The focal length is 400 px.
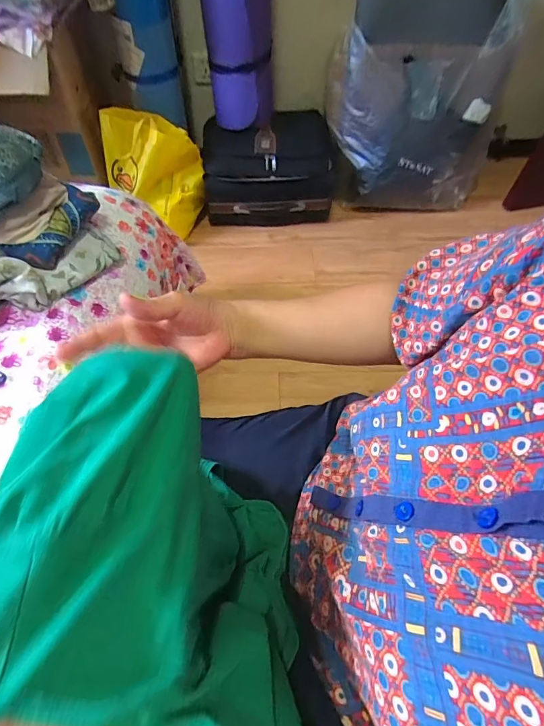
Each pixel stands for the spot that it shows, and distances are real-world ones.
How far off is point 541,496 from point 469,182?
1.447m

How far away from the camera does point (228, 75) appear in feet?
4.038

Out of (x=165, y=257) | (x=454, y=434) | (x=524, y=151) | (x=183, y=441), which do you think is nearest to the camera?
(x=454, y=434)

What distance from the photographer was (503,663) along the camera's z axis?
0.649ft

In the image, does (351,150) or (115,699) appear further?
(351,150)

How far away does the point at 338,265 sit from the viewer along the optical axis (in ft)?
4.357

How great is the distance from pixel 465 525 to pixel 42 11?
136.6 cm

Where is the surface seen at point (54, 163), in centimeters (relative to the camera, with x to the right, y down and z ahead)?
(-73.7, -67.8, 129.2)

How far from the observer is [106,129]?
1.173 m

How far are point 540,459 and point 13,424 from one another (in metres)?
0.544

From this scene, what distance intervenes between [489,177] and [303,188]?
2.538 feet

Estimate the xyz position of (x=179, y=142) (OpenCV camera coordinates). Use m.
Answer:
(-0.297, -0.707, 1.242)

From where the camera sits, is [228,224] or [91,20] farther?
[228,224]

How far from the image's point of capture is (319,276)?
51.62 inches

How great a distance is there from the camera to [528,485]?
8.47 inches

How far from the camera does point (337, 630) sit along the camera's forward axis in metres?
0.315

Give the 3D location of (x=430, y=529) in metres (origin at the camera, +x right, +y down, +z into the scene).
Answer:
(0.097, 0.102, 0.254)

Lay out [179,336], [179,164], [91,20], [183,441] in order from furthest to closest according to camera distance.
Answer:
1. [179,164]
2. [91,20]
3. [179,336]
4. [183,441]

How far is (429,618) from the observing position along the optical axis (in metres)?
0.232

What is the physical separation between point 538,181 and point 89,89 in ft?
4.718

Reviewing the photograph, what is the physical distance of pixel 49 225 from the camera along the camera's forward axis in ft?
1.970

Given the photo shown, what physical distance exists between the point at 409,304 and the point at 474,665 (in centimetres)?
28.6

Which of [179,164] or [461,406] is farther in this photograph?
[179,164]
